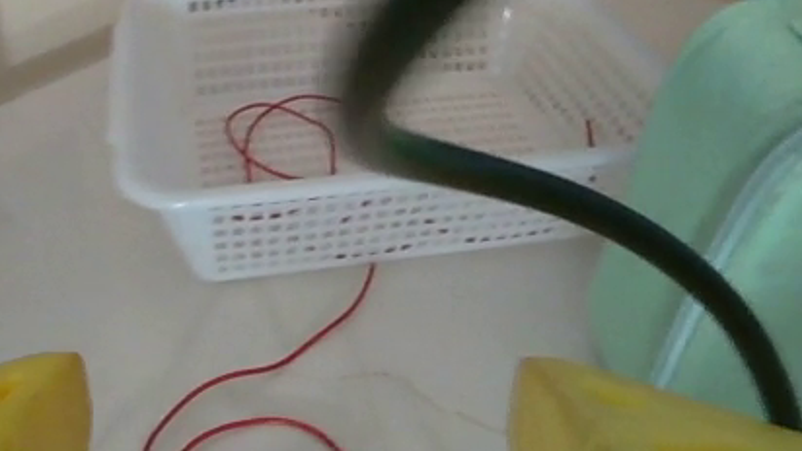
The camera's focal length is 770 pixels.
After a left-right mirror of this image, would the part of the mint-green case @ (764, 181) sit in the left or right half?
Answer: left
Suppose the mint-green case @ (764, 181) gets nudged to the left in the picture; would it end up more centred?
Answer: yes
